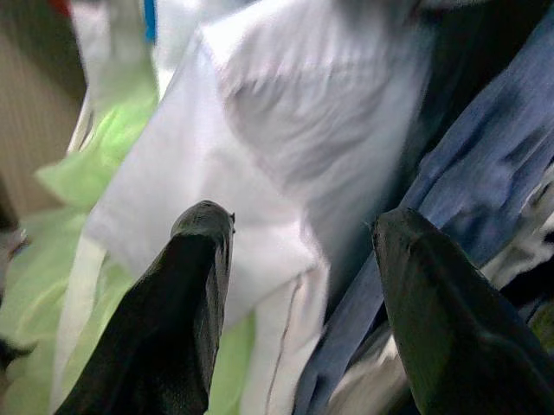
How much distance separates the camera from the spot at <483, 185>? 14.6 centimeters
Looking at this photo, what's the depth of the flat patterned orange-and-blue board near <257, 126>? There isn't a flat patterned orange-and-blue board in this view.
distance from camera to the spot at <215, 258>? 7.4 centimeters
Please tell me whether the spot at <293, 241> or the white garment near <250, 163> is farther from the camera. The spot at <293, 241>
